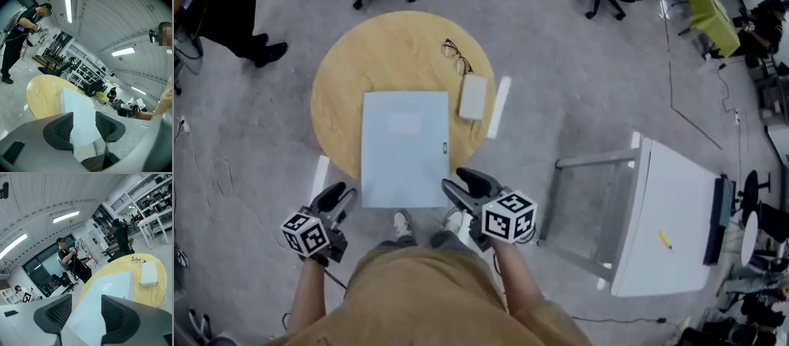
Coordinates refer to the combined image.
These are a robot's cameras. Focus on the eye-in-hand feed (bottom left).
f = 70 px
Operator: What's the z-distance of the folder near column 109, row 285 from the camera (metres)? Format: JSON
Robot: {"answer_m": 0.30}
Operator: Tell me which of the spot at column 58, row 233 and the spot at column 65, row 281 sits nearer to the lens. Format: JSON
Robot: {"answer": "spot at column 65, row 281"}
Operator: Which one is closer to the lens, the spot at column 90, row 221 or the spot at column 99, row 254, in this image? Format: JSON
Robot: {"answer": "spot at column 99, row 254"}
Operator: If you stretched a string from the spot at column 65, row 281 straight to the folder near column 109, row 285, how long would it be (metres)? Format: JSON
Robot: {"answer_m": 2.92}
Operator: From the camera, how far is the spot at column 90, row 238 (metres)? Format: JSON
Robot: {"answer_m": 3.85}
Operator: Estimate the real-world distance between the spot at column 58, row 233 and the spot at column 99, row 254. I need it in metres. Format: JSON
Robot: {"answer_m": 2.71}
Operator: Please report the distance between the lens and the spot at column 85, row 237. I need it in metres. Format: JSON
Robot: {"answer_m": 3.70}
